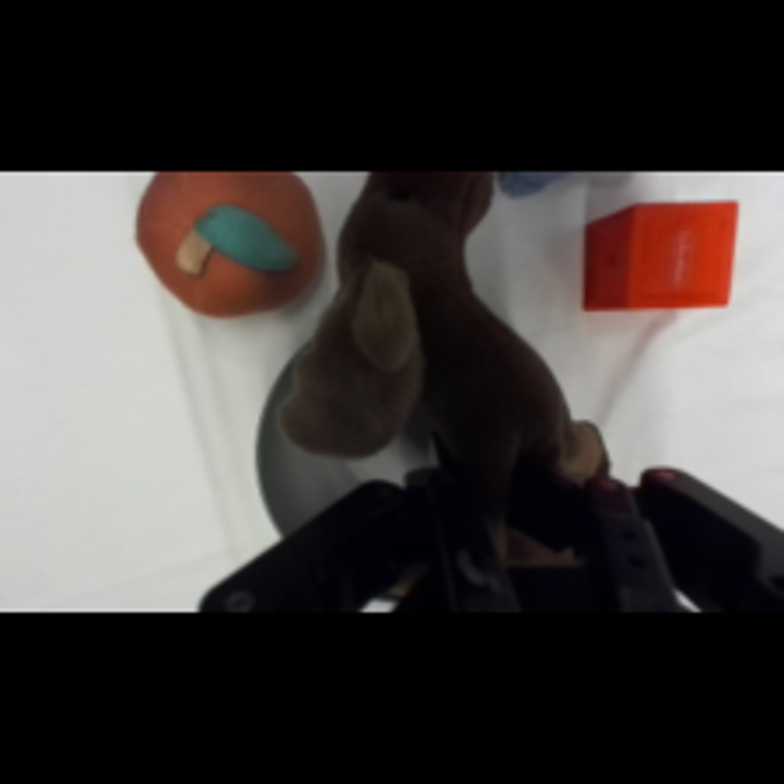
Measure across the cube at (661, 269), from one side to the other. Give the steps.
Physical size ≈ 5.2 cm
Opposite edges: (661, 204), (661, 306)
Size in the image = 306 - 204 = 102 px
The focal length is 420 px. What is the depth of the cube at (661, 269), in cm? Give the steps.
Depth = focal length * physical size / size in the image = 420 * 5.2 / 102 = 21.4 cm
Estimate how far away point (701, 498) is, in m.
0.104
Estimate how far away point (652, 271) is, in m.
0.227
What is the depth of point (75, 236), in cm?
26.6
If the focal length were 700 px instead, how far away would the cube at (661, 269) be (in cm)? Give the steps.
Depth = focal length * physical size / size in the image = 700 * 5.2 / 102 = 35.7 cm
